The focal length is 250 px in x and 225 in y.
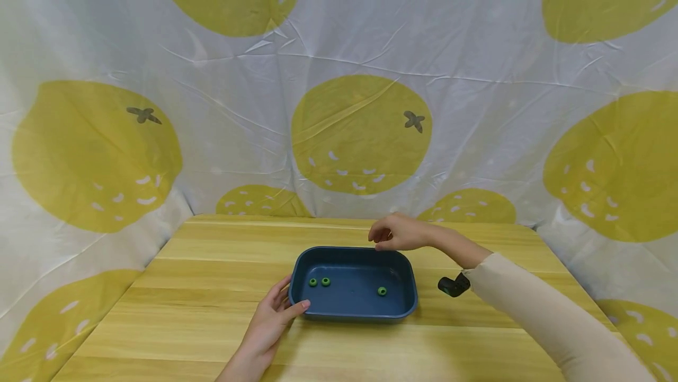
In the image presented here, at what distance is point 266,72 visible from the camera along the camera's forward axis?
0.483 m

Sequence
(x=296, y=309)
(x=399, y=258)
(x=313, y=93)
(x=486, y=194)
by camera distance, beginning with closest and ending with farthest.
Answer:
(x=296, y=309) < (x=313, y=93) < (x=399, y=258) < (x=486, y=194)

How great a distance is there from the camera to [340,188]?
2.172 ft

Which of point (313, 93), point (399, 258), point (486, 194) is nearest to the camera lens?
point (313, 93)

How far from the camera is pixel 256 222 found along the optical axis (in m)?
0.720

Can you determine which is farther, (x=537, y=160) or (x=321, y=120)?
(x=537, y=160)

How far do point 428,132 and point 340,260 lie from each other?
38.2cm

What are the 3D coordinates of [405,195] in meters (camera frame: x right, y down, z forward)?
(0.161, 0.013, 0.683)

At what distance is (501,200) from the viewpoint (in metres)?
0.688

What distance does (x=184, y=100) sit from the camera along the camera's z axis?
51.8cm

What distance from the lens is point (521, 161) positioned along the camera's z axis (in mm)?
609

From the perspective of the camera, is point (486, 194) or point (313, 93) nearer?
point (313, 93)

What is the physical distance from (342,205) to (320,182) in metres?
0.107

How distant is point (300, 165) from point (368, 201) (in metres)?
0.214

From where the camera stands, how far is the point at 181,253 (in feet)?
2.034

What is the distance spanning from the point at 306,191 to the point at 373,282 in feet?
1.004

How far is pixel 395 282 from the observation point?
55.4 centimetres

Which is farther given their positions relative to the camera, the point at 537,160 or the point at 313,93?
the point at 537,160

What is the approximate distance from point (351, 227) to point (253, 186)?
296mm

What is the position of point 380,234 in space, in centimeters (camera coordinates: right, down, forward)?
(7.4, 10.3, 53.5)

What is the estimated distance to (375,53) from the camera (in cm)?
45.5

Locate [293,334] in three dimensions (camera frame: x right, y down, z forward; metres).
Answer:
(-0.100, 0.300, 0.473)

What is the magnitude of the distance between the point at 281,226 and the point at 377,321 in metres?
0.372
